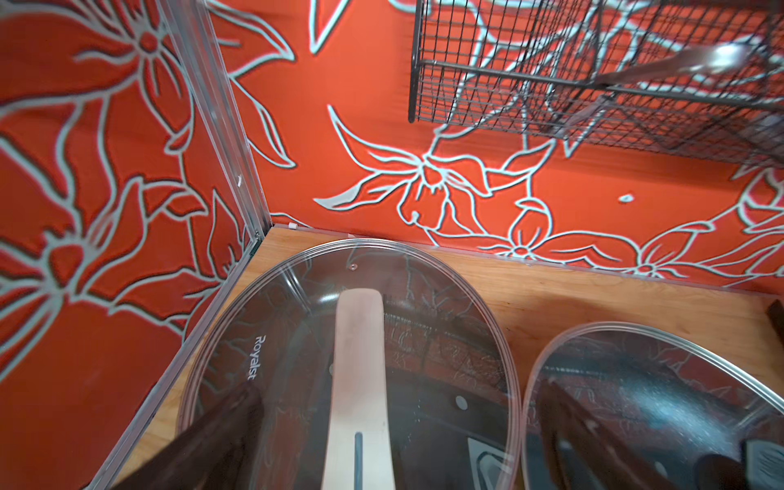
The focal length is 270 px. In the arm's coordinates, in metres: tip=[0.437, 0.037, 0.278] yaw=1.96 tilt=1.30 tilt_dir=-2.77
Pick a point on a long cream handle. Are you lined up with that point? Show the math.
Long cream handle: at (357, 466)
Going straight down, the gripper lands at: (385, 467)
Offset right in the image ≈ -0.017 m
Offset up in the image ≈ 0.001 m
Image right, in the arm's axes = (cos(yaw), sin(yaw)) = (cos(1.96), sin(1.96)) = (-0.379, 0.925)
Image up, in the arm's axes = (-sin(yaw), cos(yaw)) = (-0.925, -0.379)
Move = offset right * image right + offset up * image up = -0.017 * (-0.379, 0.925) + 0.001 * (-0.925, -0.379) = (0.006, -0.016) m
Target = tip + move = (0.437, 0.037) + (0.006, -0.016) = (0.443, 0.021) m
Length of the move = sqrt(0.006^2 + (-0.016)^2) = 0.017 m
Lined up (within 0.02 m)? 0.017 < 0.02, so yes
